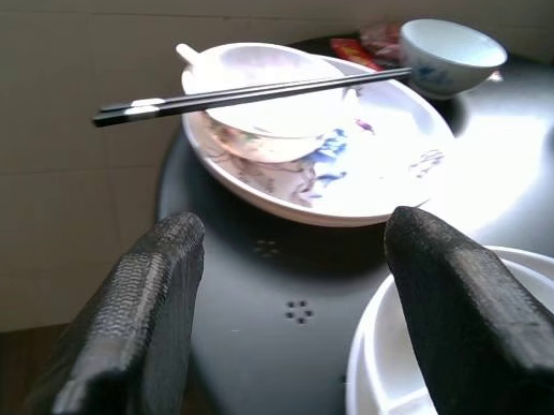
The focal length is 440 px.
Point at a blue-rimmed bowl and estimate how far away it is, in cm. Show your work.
Position in the image: (450, 52)
Endpoints: (401, 59), (506, 59)
Apparent size = 506 - 401 = 105 px
Physical size ~ 9.8 cm
Distance from the camera = focal length * physical size / apparent size = 440 * 9.8 / 105 = 41.1 cm
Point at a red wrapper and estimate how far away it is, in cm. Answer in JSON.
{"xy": [353, 50], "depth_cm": 48.9}
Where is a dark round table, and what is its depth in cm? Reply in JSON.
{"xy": [268, 299], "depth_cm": 25.8}
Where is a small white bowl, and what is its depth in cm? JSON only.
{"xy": [279, 119], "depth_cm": 31.5}
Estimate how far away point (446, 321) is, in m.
0.071
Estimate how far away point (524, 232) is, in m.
0.326
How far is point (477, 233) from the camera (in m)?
0.320
